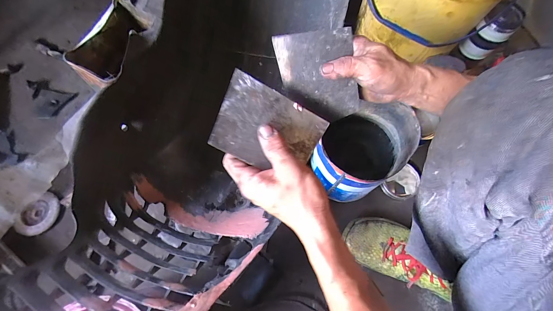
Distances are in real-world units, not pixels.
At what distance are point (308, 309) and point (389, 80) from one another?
0.439 meters

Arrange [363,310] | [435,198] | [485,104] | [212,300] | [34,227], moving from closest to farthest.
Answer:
[485,104] < [363,310] < [212,300] < [435,198] < [34,227]

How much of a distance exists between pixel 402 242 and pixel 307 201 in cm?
35.2

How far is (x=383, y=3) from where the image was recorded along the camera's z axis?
513 millimetres

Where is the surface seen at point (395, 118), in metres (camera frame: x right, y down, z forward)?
(0.223, -0.069, 0.472)

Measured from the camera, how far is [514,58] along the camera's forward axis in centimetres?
20.2

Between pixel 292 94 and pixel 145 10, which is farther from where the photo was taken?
pixel 145 10

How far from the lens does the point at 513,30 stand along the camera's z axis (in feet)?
1.725

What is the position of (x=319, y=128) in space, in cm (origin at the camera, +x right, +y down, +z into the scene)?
(5.1, -3.2, 29.7)

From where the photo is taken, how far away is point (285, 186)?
24.0 centimetres

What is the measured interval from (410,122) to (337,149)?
0.626ft

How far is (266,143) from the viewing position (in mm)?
260

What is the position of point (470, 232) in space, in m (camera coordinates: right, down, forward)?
(0.213, 0.085, 0.277)

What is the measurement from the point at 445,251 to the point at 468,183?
0.180m

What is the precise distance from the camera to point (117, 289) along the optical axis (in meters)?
0.314

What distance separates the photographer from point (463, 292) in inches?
13.45

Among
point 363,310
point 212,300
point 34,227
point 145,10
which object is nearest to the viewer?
point 363,310

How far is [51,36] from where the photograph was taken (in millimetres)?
694

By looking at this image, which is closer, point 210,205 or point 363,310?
point 363,310

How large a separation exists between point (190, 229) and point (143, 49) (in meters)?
0.321

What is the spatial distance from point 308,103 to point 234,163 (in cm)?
12.4

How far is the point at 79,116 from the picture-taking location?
35.7 centimetres

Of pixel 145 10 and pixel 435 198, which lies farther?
pixel 145 10
